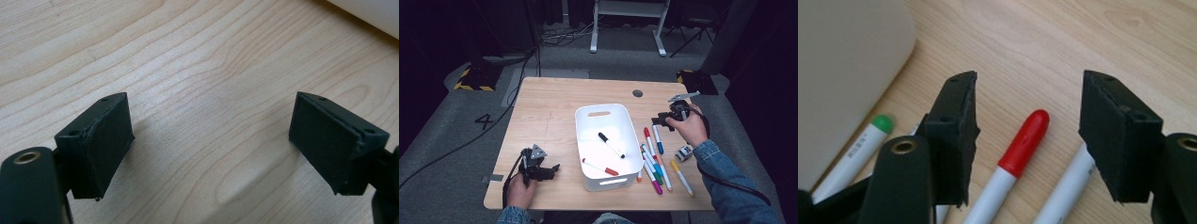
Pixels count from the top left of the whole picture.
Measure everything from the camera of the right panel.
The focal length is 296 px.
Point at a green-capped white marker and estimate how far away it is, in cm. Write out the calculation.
Pixel: (855, 155)
Edges: (844, 153), (861, 167)
Size in pixels = sqrt((861 - 844)^2 + (167 - 153)^2) = 22 px
Real size ≈ 1.4 cm
Distance from the camera = focal length * real size / size in pixels = 296 * 1.4 / 22 = 18.8 cm
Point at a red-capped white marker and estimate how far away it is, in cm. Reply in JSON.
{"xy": [1015, 166], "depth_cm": 18.3}
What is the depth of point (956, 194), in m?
0.076
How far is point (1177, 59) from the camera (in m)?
0.217
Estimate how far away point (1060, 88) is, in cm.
21.7
